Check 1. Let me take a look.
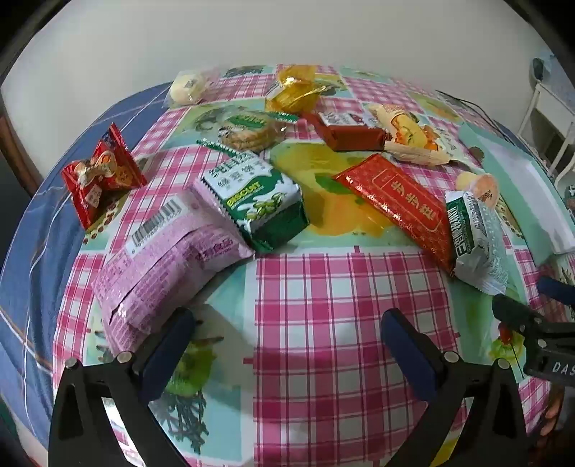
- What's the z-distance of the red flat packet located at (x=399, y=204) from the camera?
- 13.6 cm
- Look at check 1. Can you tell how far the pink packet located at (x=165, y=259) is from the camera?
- 9.2 cm
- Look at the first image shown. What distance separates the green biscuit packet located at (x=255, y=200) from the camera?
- 11.7 cm
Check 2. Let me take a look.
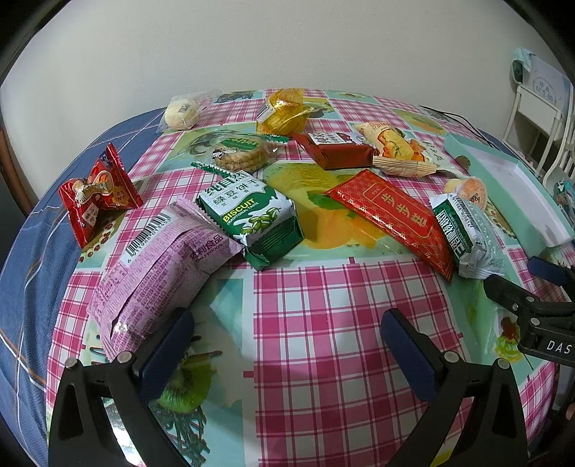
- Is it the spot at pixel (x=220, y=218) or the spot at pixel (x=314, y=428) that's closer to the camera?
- the spot at pixel (x=314, y=428)
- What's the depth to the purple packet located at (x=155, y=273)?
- 9.0 cm
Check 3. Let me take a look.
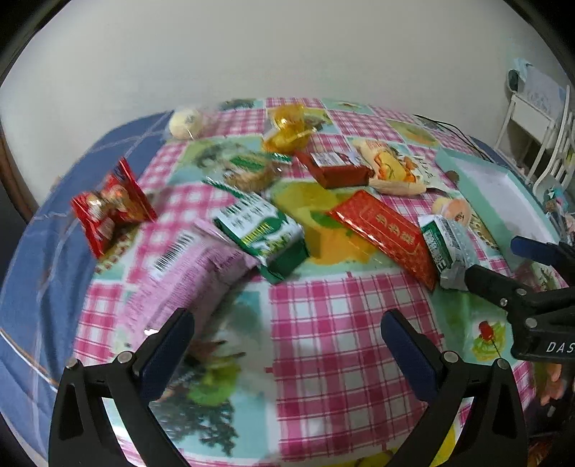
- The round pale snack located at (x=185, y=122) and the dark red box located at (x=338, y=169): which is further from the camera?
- the round pale snack
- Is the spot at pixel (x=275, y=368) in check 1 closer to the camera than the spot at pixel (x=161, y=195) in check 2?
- yes
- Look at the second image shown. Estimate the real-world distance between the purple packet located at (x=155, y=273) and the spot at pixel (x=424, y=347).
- 12.0 cm
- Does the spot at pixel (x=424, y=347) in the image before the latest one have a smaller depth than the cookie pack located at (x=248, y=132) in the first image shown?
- yes
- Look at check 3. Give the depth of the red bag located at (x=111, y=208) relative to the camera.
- 15.4 cm
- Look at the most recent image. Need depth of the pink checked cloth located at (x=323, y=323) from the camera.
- 13.7 cm
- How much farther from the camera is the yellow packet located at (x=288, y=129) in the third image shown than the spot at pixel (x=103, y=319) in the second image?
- 15.4 cm
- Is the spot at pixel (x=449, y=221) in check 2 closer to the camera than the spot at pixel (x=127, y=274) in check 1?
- no
